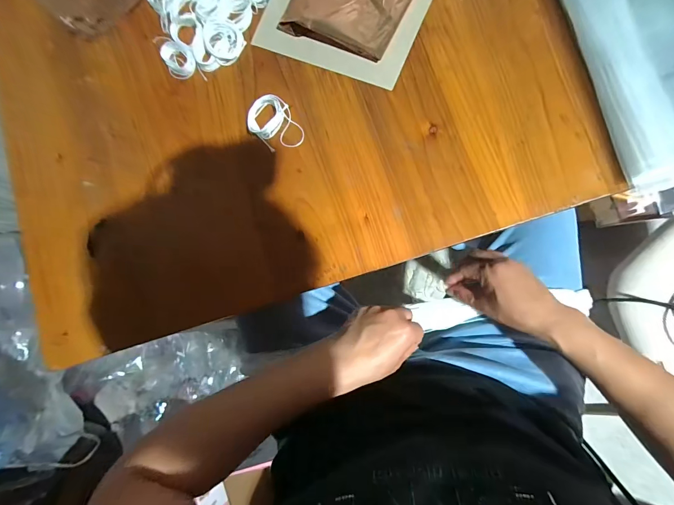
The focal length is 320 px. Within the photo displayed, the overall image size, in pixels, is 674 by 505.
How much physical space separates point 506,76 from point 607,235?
0.640 m

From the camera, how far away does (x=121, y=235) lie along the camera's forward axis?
34.6 centimetres

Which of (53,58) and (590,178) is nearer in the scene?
(590,178)

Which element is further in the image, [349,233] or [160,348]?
[160,348]

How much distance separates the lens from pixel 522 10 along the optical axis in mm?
297

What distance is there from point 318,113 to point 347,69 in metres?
0.052

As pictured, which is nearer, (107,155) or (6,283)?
(107,155)

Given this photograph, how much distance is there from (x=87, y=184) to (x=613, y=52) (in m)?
0.521

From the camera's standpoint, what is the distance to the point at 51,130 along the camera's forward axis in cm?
36.6

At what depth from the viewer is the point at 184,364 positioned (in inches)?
43.59

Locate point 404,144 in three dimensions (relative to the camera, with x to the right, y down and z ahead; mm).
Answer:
(65, -105, 307)

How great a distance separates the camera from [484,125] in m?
0.295

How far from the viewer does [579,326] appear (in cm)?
32.1

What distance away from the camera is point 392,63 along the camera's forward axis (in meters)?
0.310

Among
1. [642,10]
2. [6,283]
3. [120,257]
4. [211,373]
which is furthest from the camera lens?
[211,373]

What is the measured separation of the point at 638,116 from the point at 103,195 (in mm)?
512

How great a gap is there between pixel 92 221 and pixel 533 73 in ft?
1.551

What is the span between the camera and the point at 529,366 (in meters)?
0.395

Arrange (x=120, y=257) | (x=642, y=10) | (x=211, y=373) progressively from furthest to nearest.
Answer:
(x=211, y=373) → (x=120, y=257) → (x=642, y=10)

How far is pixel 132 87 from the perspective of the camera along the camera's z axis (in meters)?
0.357

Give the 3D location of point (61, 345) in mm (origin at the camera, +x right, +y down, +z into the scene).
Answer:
(-305, 103, 352)

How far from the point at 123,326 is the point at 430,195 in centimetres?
35.6

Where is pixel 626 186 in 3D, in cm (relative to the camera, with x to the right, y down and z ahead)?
(24.3, -5.5, 26.7)
